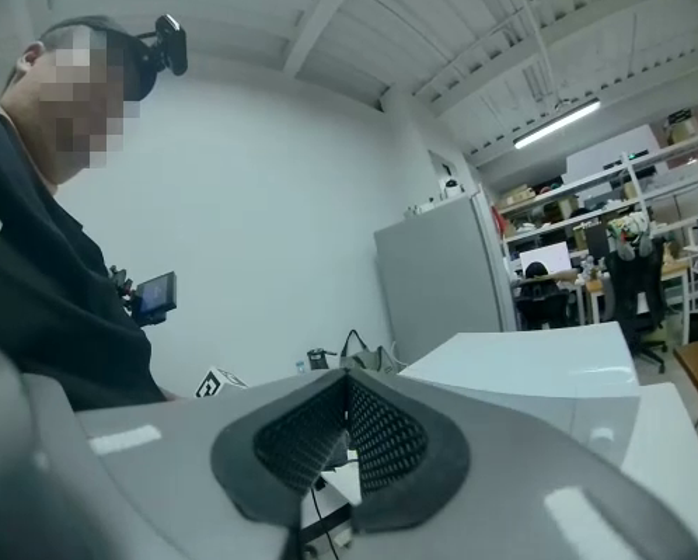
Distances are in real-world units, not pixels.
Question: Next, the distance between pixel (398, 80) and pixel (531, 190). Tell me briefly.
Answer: The straight-line distance between pixel (398, 80) and pixel (531, 190) is 2162 mm.

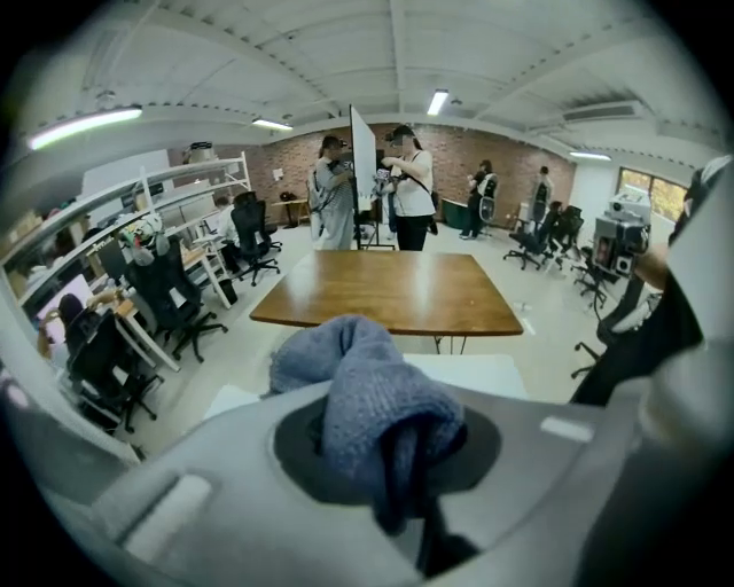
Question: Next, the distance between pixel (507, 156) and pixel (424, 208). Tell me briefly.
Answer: The straight-line distance between pixel (507, 156) and pixel (424, 208) is 4004 mm.

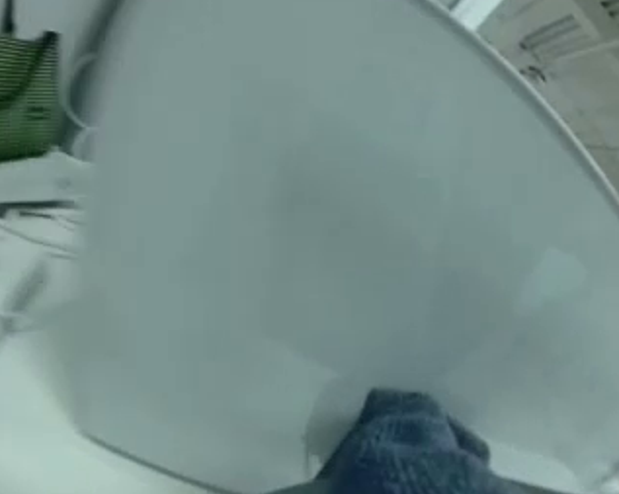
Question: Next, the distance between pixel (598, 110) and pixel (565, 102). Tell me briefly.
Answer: The straight-line distance between pixel (598, 110) and pixel (565, 102) is 401 mm.

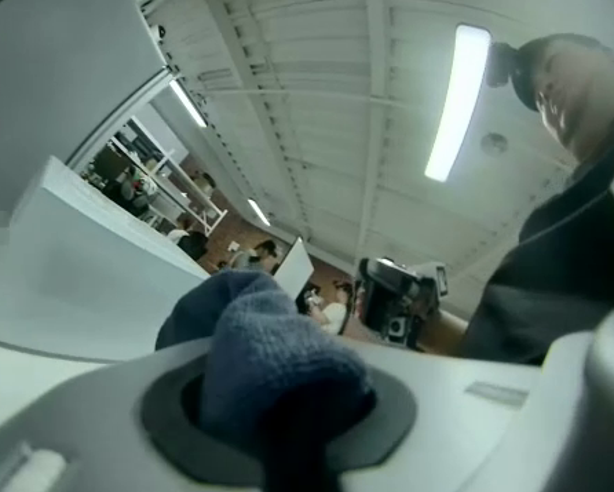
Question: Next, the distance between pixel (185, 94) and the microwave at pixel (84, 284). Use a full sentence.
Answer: The straight-line distance between pixel (185, 94) and the microwave at pixel (84, 284) is 2964 mm.

